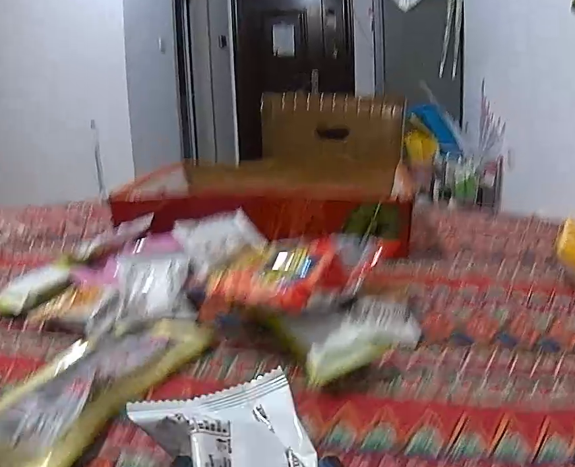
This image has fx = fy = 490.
the striped tablecloth at (x=486, y=443) range from camera (m) ... 0.22
point (x=552, y=196) → the striped tablecloth at (x=486, y=443) length (m) ... 1.35
depth to point (x=64, y=110) (m) ... 2.82
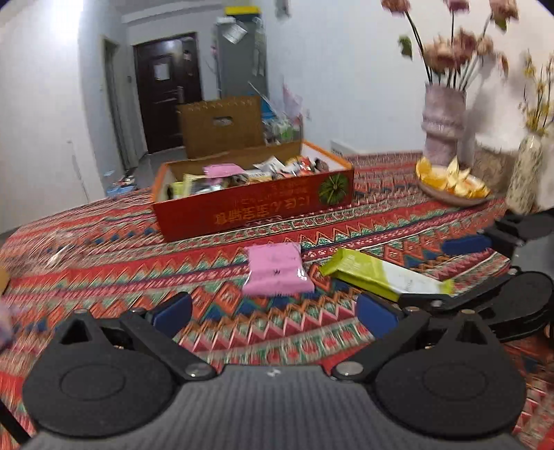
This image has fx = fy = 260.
point (x=61, y=278) range from camera (m) ... 0.30
the dark door at (x=166, y=90) → point (x=301, y=54) length (m) ... 3.12
depth to the table at (x=398, y=215) (m) ... 0.39
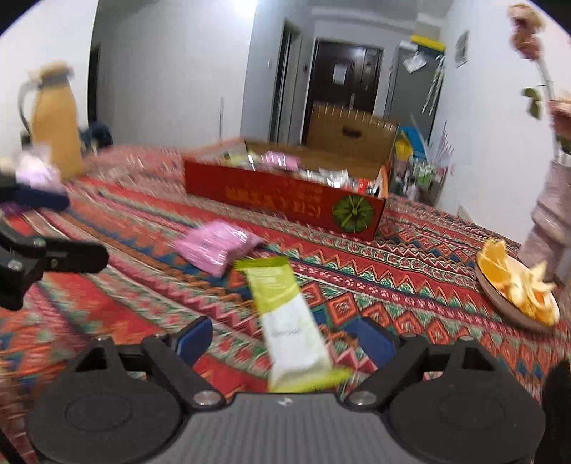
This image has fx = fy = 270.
the patterned red tablecloth at (x=410, y=286) range from camera (m) ... 0.29
the patterned red tablecloth at (x=410, y=286) → point (x=326, y=203) length (m) ... 0.16
depth to point (x=265, y=324) (m) ... 0.19
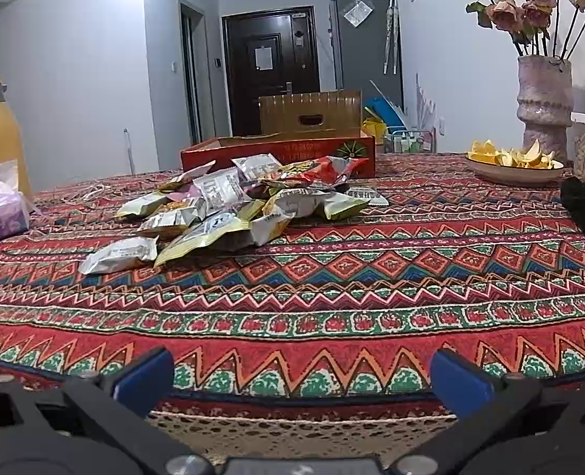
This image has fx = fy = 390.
point (x=22, y=17) range from camera (m) ... 2.54
point (x=127, y=193) → point (x=441, y=271) length (m) ... 0.63
depth to point (x=294, y=389) (m) ... 0.18
